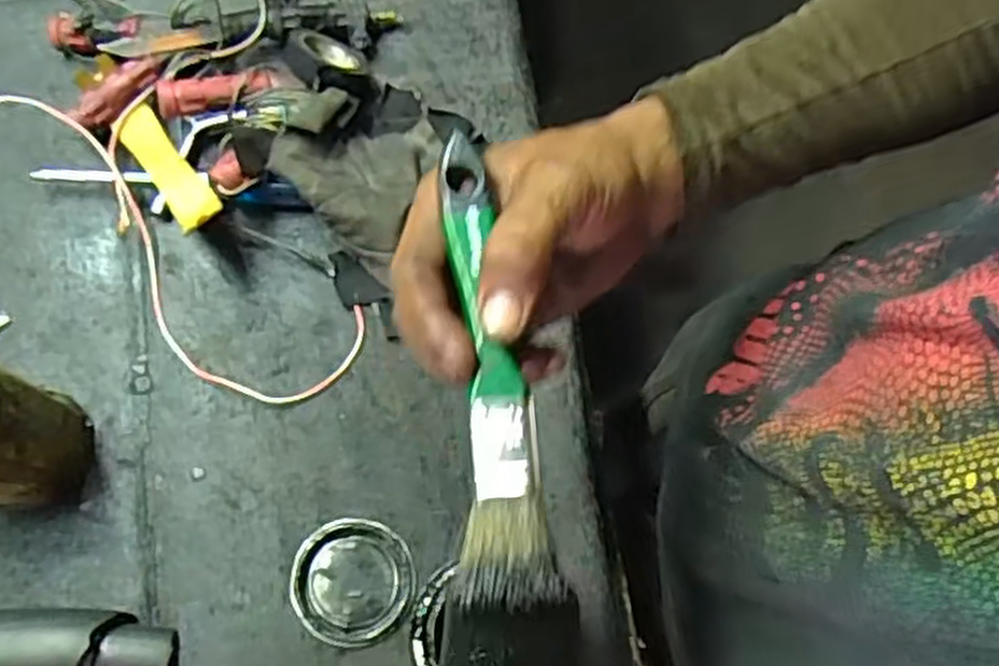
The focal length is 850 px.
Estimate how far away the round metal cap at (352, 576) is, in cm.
52.5
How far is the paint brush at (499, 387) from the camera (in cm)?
31.3
